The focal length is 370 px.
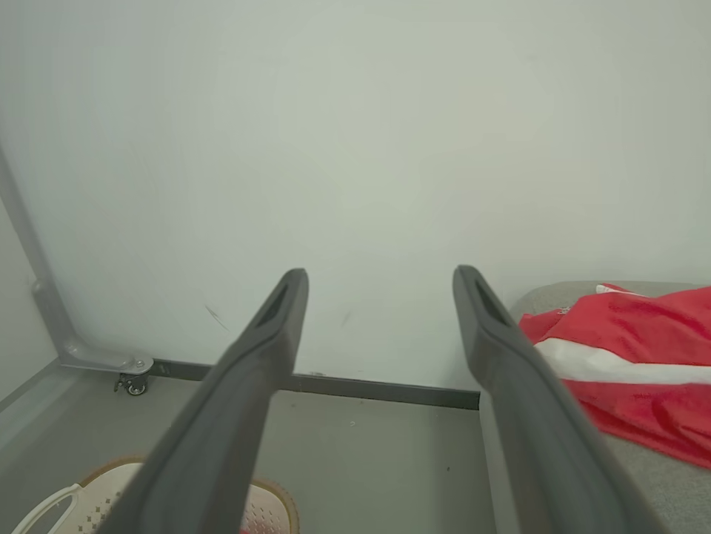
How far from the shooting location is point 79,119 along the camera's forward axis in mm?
530

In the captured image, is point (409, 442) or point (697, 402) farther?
point (409, 442)

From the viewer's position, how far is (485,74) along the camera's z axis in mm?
466

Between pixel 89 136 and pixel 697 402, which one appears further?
pixel 89 136

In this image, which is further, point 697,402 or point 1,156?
point 1,156

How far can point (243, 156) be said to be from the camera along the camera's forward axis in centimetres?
52.8

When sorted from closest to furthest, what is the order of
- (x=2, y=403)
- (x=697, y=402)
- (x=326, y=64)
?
(x=697, y=402) < (x=326, y=64) < (x=2, y=403)

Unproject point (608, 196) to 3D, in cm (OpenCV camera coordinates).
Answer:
(33.7, -9.4, 48.8)

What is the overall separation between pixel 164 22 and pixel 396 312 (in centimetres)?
49.6

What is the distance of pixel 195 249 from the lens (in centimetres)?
57.4

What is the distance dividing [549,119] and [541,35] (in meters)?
0.095

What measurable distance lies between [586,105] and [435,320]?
34.9cm

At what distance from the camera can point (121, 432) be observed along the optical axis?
0.659 m

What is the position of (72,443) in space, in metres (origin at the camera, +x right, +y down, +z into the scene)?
(-0.533, 0.331, 0.661)

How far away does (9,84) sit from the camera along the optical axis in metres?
0.527

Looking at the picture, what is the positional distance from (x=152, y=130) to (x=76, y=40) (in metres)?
0.139

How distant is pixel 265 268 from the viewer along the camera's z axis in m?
0.575

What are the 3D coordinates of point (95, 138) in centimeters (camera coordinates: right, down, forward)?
(-36.9, -18.3, 53.7)

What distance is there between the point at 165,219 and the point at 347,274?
0.940 ft

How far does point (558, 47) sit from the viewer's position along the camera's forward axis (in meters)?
0.446

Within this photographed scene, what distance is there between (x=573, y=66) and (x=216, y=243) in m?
0.531

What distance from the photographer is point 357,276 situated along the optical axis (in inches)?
22.50

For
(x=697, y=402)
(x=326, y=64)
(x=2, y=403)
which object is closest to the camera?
(x=697, y=402)
